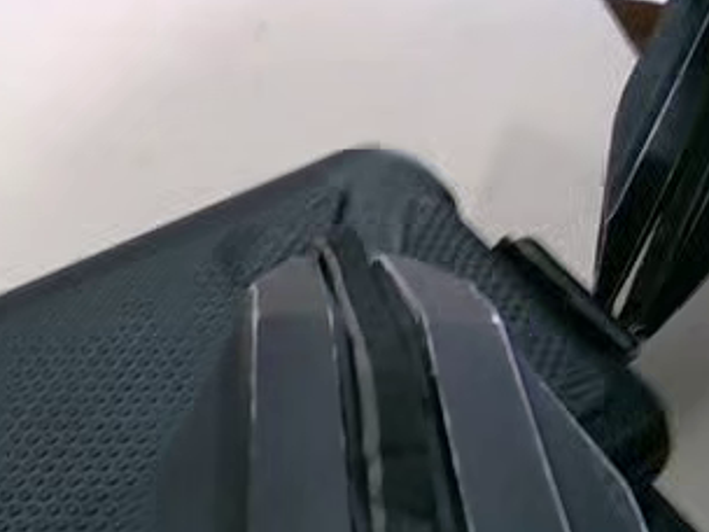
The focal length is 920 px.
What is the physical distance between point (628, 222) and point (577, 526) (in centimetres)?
12.1

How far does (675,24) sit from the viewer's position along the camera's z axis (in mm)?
182

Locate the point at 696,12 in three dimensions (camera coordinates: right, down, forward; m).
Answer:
(0.064, -0.047, 0.175)

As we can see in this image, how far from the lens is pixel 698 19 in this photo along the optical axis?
0.173m

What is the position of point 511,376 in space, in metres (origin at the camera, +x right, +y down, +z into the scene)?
(0.012, 0.008, 0.070)

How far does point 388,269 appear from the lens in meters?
0.084

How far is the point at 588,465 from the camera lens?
0.065 m

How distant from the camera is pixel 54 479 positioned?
0.337ft

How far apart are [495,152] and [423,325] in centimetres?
18.4

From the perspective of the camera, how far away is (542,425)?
6.7 cm

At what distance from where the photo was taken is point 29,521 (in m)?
0.099

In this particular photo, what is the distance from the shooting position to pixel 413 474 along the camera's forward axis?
0.203 ft

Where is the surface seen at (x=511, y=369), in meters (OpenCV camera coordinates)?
(0.012, 0.008, 0.071)

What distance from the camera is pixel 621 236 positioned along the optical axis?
174 millimetres
